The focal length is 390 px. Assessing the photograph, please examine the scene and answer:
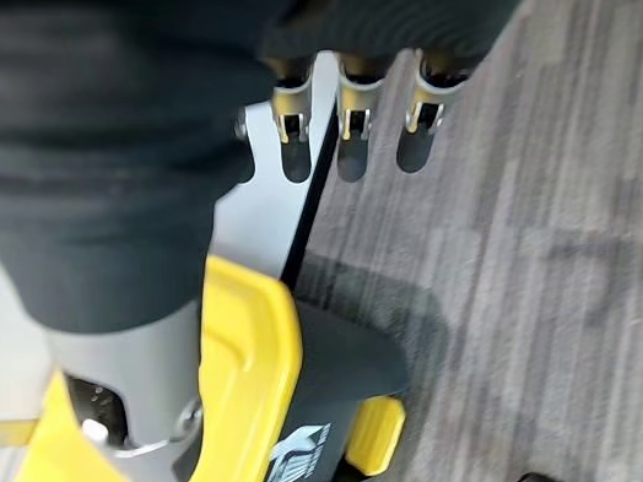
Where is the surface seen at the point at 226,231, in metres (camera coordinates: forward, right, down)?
(0.695, -0.174, -0.018)

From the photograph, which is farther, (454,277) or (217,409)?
(454,277)

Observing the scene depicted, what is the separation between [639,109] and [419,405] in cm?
56.3

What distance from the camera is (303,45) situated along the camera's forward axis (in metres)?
0.073

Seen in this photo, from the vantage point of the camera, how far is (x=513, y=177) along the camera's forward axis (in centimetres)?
69.4

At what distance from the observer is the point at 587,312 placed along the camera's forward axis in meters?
0.591

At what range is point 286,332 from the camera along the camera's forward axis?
32.8 centimetres

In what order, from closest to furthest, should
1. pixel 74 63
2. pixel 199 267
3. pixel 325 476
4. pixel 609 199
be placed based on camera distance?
1. pixel 74 63
2. pixel 199 267
3. pixel 325 476
4. pixel 609 199

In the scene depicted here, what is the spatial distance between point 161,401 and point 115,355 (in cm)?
1.5

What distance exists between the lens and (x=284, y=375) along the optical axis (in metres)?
0.312

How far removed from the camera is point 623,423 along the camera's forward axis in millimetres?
536

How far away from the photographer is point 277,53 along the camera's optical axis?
0.226 feet

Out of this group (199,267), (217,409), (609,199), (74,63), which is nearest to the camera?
(74,63)

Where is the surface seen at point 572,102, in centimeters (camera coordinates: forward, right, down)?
(68.9, 40.6, -22.5)

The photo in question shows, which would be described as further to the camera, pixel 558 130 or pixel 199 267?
pixel 558 130

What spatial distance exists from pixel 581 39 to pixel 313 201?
54.1 cm

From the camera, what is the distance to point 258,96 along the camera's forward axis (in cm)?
6.4

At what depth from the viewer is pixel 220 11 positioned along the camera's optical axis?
0.160ft

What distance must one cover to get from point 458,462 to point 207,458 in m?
0.436

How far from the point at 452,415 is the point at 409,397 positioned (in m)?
0.067

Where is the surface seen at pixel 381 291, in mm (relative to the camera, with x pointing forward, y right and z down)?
(735, 110, 94)

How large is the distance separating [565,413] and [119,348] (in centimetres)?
66.2

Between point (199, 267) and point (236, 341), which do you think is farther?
point (236, 341)
